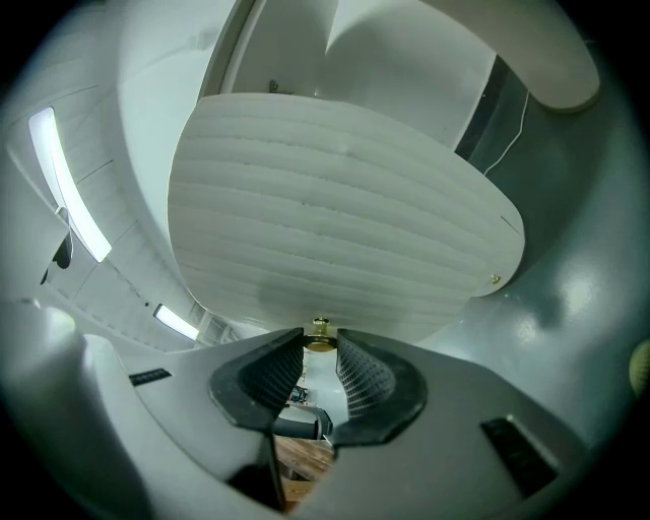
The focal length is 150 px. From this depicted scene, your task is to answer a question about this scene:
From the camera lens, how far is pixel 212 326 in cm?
290.6

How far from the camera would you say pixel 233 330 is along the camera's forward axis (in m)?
3.80

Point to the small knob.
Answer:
[319,330]

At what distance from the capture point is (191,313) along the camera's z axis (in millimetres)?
2319

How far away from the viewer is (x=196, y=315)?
2487 mm

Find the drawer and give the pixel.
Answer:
(334, 202)

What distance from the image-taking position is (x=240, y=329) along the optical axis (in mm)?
3725
